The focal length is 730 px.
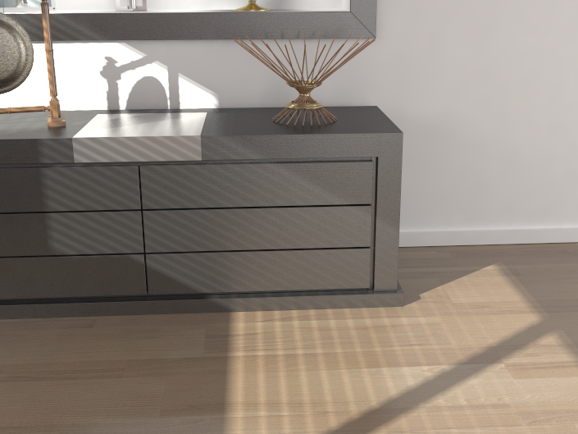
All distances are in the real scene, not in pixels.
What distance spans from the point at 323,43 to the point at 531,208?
3.68 ft

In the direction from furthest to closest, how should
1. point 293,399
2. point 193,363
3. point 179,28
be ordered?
point 179,28 → point 193,363 → point 293,399

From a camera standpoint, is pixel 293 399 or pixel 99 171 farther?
pixel 99 171

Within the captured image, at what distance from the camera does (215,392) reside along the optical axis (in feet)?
6.59

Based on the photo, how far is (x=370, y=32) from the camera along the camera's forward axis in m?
2.76

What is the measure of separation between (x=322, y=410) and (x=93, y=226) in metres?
0.98

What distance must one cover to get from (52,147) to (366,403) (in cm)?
124

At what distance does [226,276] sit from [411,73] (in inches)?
43.2

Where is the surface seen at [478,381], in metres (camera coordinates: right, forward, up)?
(0.53, 2.05, -0.46)

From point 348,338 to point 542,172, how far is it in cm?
125

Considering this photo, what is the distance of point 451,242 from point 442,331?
2.59ft

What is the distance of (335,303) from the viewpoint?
2.49m

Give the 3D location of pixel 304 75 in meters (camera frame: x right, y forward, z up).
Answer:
(0.06, 2.82, 0.55)

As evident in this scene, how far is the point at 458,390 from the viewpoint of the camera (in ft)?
6.58

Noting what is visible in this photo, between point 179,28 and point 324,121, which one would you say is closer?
point 324,121

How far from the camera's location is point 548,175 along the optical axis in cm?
300

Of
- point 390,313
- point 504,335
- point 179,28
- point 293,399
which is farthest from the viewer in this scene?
point 179,28

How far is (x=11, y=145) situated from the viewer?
2279 millimetres

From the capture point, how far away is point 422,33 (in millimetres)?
2786

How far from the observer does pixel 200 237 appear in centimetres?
241

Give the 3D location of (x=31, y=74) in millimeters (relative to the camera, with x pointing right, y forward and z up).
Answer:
(-979, 2759, 543)

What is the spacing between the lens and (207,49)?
2.76 meters

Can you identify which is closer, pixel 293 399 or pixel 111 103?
pixel 293 399
